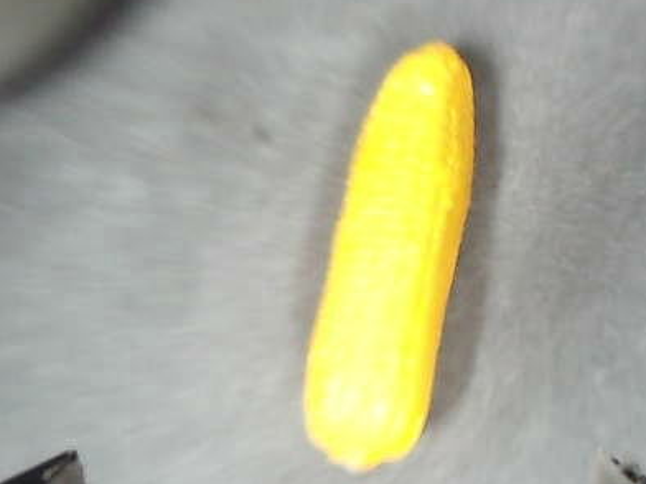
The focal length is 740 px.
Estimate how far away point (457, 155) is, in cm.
23.2
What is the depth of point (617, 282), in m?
0.243
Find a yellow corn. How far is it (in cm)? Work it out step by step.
Location: (397, 234)
Edge pixels: (351, 469), (434, 43)
Apparent size = sqrt((434 - 351)**2 + (469 - 43)**2) = 434 px
True size ~ 13.9 cm
Distance from the camera = focal length * true size / apparent size = 740 * 13.9 / 434 = 23.7 cm
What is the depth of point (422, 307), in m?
0.227
